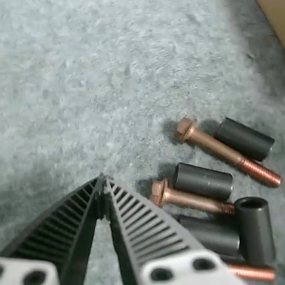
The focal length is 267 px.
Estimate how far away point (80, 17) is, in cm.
24.6
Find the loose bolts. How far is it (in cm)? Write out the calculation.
Position in the image: (225, 152)
Opposite edges: (178, 125), (281, 179)
Size in the image = sqrt((281 - 178)^2 + (179 - 125)^2) = 116 px
Real size: about 7.2 cm
Distance from the camera = focal length * real size / size in the image = 267 * 7.2 / 116 = 16.6 cm
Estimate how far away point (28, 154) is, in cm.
19.6
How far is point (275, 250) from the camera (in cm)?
15.0
